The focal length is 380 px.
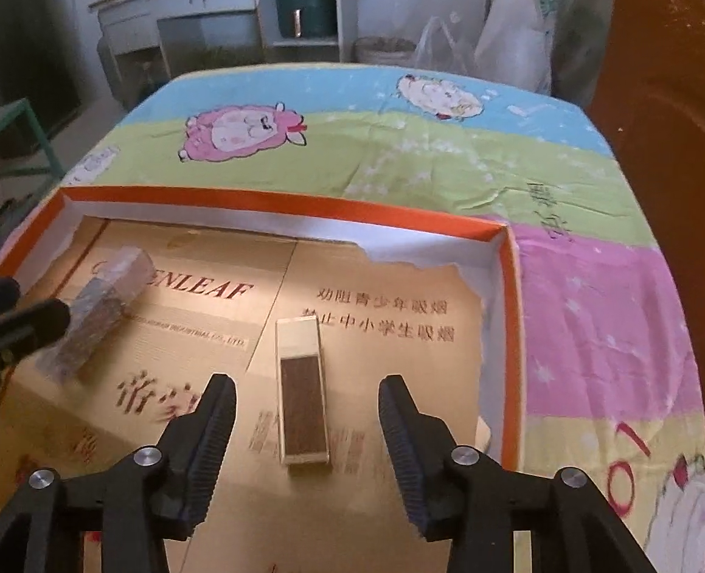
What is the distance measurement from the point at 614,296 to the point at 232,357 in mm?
223

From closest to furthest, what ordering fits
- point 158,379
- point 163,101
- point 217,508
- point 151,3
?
point 217,508, point 158,379, point 163,101, point 151,3

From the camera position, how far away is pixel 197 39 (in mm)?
1464

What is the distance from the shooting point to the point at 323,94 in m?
0.343

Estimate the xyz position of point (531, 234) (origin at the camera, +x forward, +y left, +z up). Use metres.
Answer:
(0.223, -0.117, 0.033)

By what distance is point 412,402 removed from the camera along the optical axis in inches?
3.99

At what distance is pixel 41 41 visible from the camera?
4.529ft

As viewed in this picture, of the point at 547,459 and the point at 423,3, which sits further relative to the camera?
the point at 423,3

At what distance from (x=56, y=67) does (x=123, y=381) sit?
2.788 metres

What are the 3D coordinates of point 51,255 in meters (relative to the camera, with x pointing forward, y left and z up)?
(0.207, 0.216, 0.023)

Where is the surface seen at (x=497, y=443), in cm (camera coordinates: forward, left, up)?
(13.0, -5.8, -6.0)

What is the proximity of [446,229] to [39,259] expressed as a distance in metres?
0.267

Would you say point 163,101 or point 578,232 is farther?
point 163,101

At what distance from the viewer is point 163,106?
0.357 m

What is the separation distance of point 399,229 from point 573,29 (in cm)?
139.9

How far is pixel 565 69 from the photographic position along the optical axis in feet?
3.375

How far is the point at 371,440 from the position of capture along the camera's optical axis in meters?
0.144

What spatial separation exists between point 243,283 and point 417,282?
0.090 meters

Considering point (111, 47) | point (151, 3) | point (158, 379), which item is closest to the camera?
point (158, 379)

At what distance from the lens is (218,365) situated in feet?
0.533

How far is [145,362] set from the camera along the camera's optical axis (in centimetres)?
16.2

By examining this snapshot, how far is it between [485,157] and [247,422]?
9.99 inches

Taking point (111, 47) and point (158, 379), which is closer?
point (158, 379)
